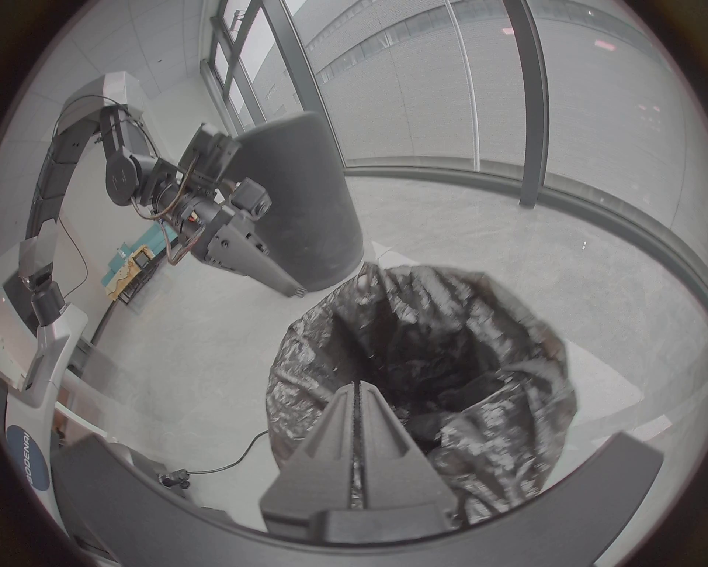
Q1. What depth does the camera see pixel [291, 353] at? Tell me briefly.
A1. It's 15.8 centimeters away.

Q2. For this image, determine the depth of pixel [280, 120]. Tell me briefly.
A2. Estimated at 27.9 centimeters.

Q3. How do pixel [234, 303] and pixel [427, 274] compare, which is closer to the camera? Tell me briefly.
A3. Pixel [427, 274] is nearer the lens.

